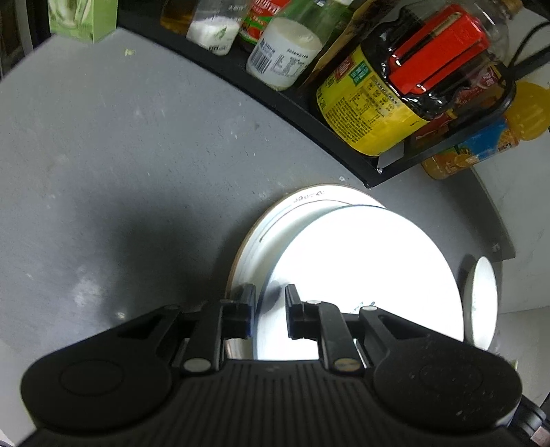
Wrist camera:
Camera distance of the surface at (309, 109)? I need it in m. 0.235 m
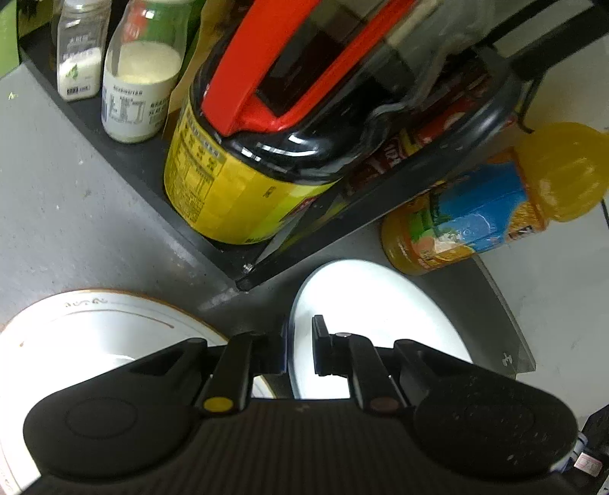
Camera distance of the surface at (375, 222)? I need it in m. 0.293 m
